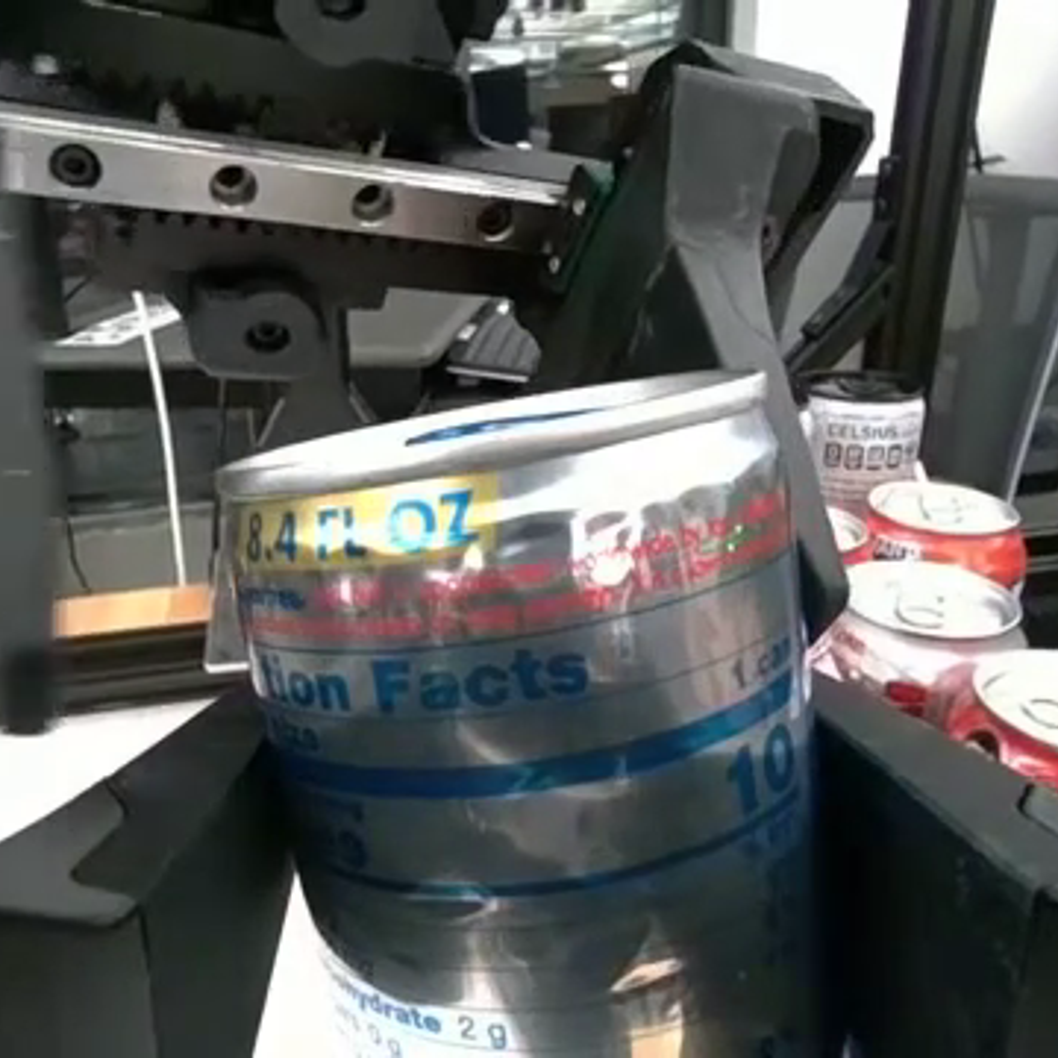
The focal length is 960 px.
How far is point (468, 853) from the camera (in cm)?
7.5
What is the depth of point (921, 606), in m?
0.303
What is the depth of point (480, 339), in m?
1.012
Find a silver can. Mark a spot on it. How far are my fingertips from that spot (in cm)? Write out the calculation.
Where the fingertips would meet: pixel (516, 704), depth ~ 11.0 cm
Silver can: pixel (515, 559), depth ~ 7.1 cm
Ahead = object depth - fingertip depth = 7.1 - 11.0 = -3.9 cm
Right of the fingertips ~ -0.4 cm
Down from the fingertips ~ -1.7 cm
Total distance = sqrt(ahead**2 + right**2 + down**2) = sqrt((-3.9)**2 + (-0.4)**2 + (-1.7)**2) = 4.3 cm
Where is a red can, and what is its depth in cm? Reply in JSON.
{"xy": [944, 524], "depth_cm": 36.2}
